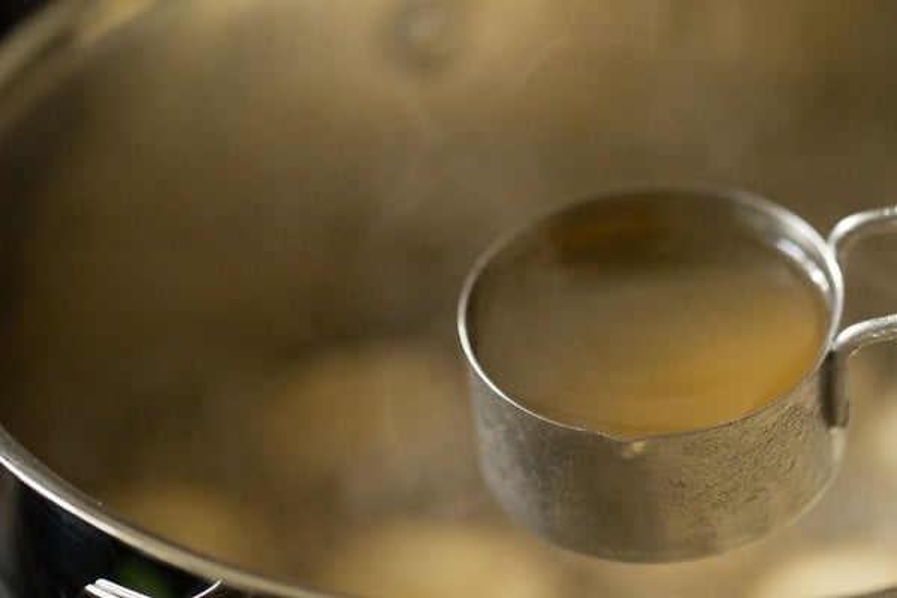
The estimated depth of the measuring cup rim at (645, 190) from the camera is 39.7 cm.
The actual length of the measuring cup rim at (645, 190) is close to 7.0 cm.
